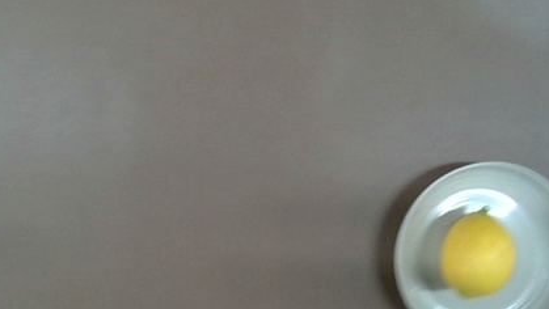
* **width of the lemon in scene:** 3.0 inches
